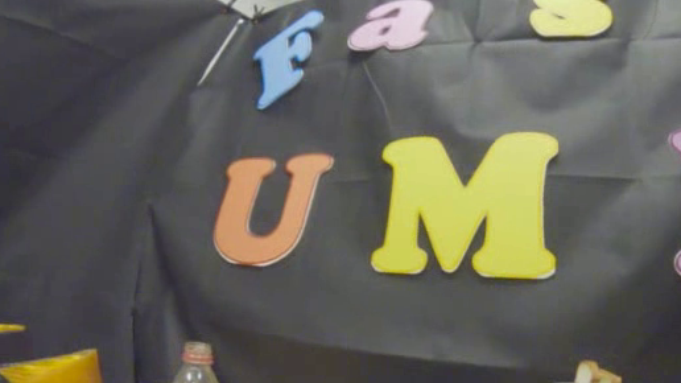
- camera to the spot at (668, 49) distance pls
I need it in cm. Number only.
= 62.9
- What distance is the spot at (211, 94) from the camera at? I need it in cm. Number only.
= 134.3
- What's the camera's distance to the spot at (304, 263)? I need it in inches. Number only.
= 34.8
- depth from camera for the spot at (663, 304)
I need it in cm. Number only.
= 48.4
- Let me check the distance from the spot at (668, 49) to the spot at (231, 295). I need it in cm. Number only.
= 113.4
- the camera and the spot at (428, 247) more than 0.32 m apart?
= yes
